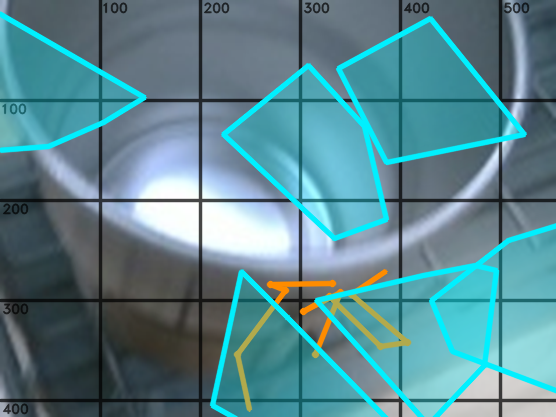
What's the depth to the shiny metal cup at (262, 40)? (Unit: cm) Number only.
16.7
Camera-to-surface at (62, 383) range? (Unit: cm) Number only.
18.9
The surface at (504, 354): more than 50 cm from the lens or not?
Nope
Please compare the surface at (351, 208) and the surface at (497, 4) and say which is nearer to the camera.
surface at (497, 4)
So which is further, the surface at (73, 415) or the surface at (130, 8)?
surface at (73, 415)
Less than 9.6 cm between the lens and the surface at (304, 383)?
Nope
